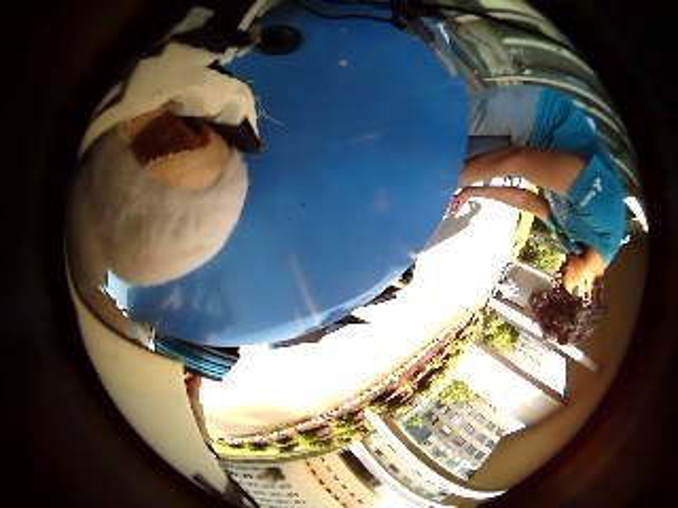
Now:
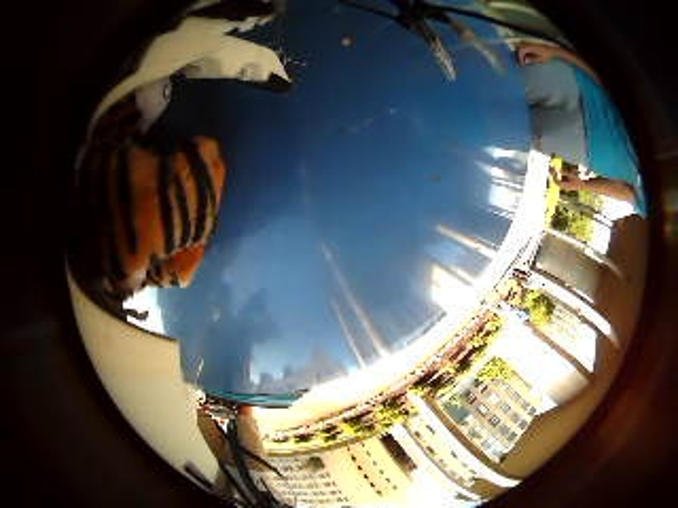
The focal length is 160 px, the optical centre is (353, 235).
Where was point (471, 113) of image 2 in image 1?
[347, 161]
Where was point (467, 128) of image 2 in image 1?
[338, 172]
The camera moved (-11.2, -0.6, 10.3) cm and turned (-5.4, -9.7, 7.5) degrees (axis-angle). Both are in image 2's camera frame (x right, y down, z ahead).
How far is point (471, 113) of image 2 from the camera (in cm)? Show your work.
Same point in image 1: (347, 161)
Lens distortion: too large to triangulate
Depth ≈ 11.5 cm
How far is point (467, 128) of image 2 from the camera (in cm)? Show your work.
Same point in image 1: (338, 172)
Lens distortion: too large to triangulate
Depth ≈ 11.8 cm
